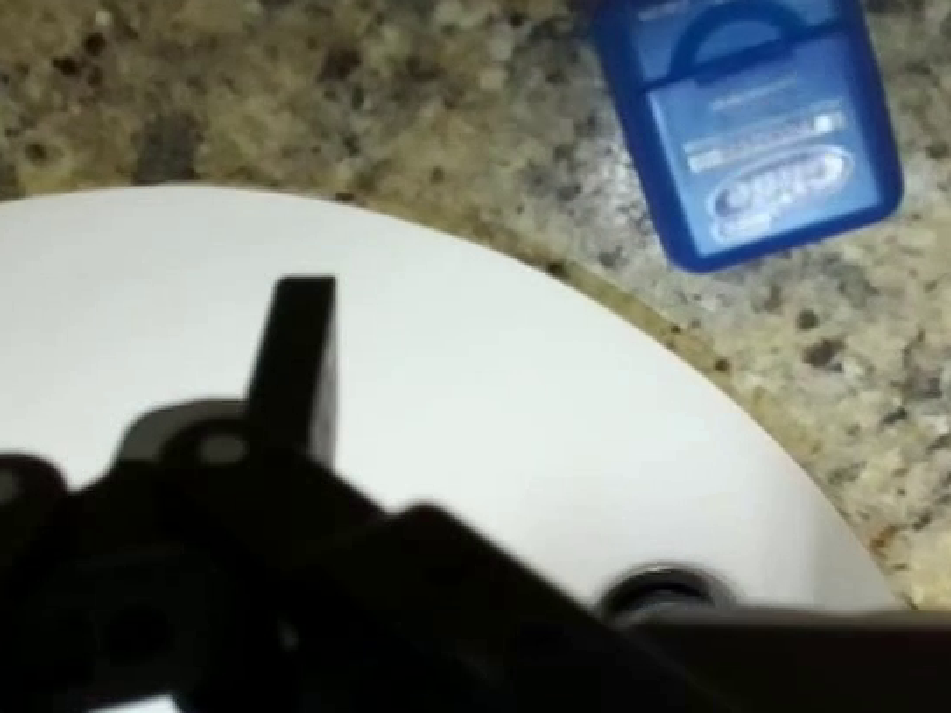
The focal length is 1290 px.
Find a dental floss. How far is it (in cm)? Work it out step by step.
Pixel: (757, 95)
Opposite edges: (624, 139), (875, 56)
Span in pixels = sqrt((875 - 624)^2 + (139 - 56)^2) = 264 px
Real span ≈ 4.0 cm
Depth = focal length * real span / span in pixels = 1290 * 4.0 / 264 = 19.5 cm
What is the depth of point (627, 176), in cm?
22.2
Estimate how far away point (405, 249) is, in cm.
23.1
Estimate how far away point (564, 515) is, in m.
0.408
